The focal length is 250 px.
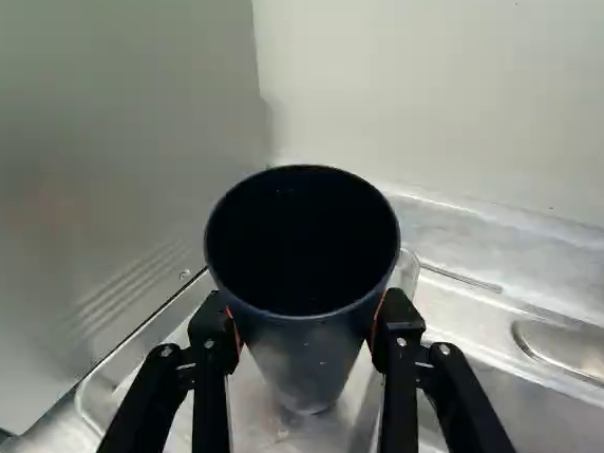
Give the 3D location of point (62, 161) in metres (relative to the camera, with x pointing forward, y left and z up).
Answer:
(0.159, 0.152, 0.042)

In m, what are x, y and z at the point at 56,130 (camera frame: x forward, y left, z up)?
(0.152, 0.149, 0.058)

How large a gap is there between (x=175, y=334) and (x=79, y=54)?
0.252 m

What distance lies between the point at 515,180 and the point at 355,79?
0.222 meters

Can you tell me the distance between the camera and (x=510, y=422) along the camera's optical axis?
0.715 feet

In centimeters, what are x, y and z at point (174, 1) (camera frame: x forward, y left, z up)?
(19.2, 9.7, 17.2)

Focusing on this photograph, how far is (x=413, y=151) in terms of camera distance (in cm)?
32.2

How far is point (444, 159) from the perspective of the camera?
311 mm

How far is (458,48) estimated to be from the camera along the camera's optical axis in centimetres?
25.4

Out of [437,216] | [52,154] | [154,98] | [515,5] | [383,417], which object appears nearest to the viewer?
[383,417]

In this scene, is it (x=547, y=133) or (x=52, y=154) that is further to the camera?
(x=547, y=133)

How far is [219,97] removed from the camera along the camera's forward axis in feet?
0.843

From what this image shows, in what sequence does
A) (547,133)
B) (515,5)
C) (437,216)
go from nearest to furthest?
1. (515,5)
2. (547,133)
3. (437,216)

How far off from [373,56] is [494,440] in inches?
13.39

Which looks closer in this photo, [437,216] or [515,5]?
[515,5]

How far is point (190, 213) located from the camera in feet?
0.876

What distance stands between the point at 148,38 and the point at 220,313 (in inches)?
7.93

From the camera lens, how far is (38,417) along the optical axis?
184mm

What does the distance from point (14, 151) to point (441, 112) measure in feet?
1.196

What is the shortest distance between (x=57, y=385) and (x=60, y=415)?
0.152ft

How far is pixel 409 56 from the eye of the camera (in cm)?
27.6

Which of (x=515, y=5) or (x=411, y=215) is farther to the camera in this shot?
(x=411, y=215)

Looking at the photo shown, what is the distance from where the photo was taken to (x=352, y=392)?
0.227 m
